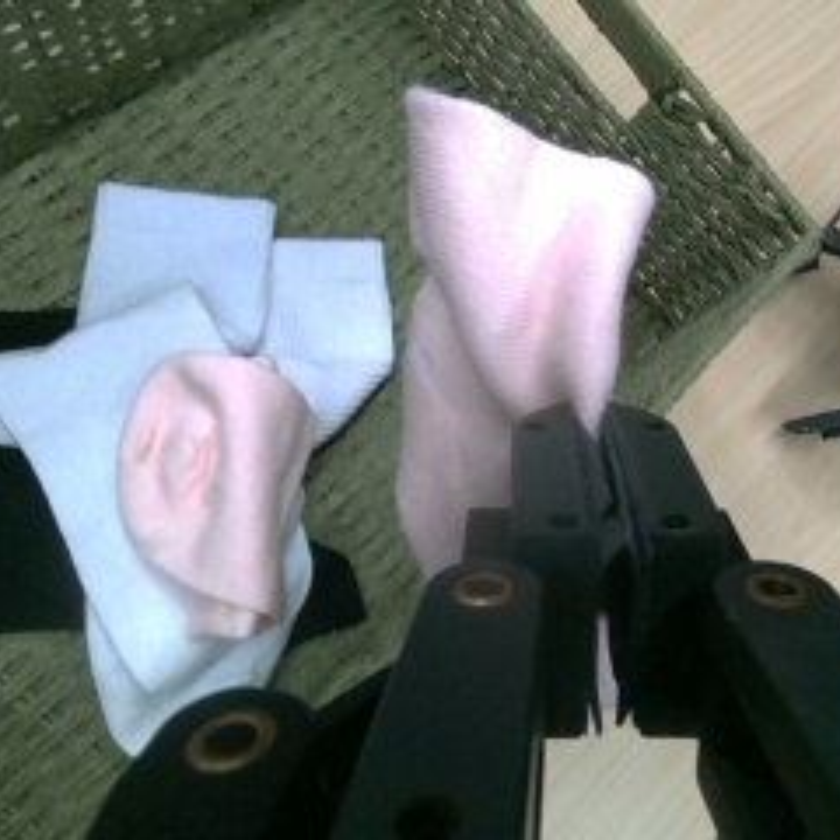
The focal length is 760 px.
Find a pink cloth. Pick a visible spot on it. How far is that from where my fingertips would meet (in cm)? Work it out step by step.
Where the fingertips would meet: pixel (579, 470), depth: about 11.4 cm
Pink cloth: pixel (218, 432), depth: about 25.9 cm
Forward = object depth - fingertip depth = 25.9 - 11.4 = 14.5 cm
Right of the fingertips: about -11.1 cm
Down from the fingertips: about -0.4 cm
Distance = sqrt(forward^2 + right^2 + down^2) = sqrt(14.5^2 + (-11.1)^2 + (-0.4)^2) = 18.3 cm
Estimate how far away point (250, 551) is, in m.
0.252
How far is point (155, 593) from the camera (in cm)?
26.3
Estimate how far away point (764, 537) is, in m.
0.400
